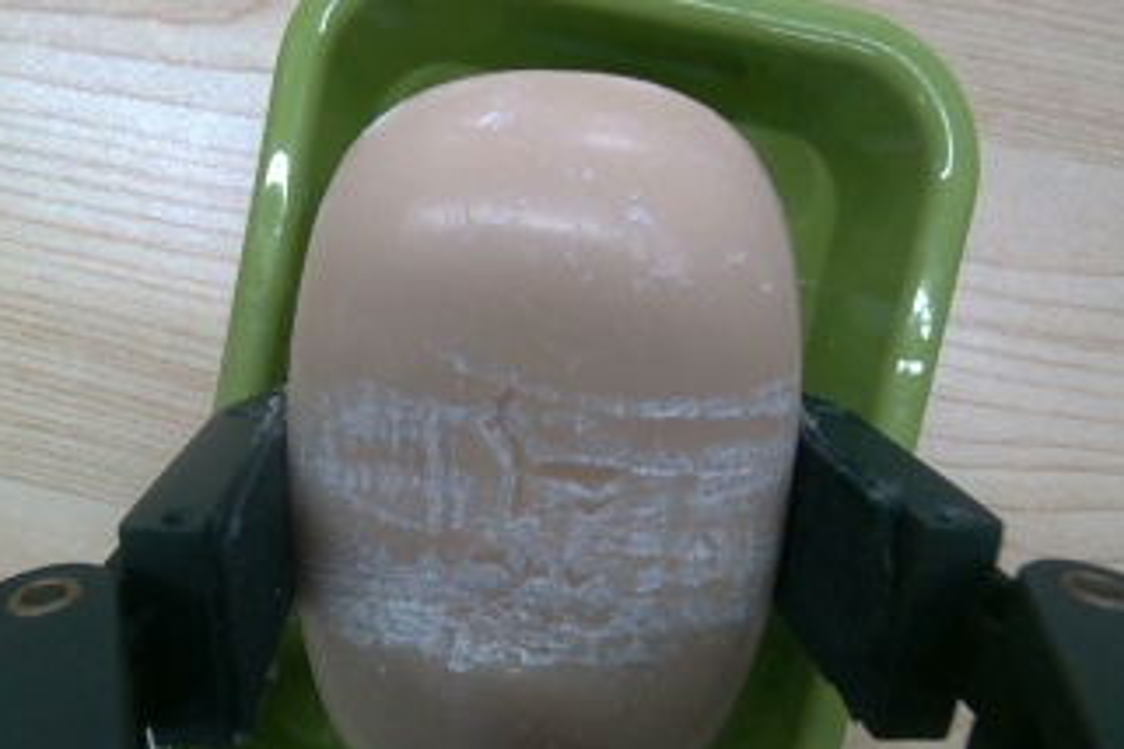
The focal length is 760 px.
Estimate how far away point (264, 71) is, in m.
0.129
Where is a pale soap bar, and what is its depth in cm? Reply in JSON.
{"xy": [544, 435], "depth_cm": 6.8}
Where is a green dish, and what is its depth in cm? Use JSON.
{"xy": [898, 159], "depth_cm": 10.6}
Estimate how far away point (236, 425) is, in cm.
8.2
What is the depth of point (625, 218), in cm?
6.7
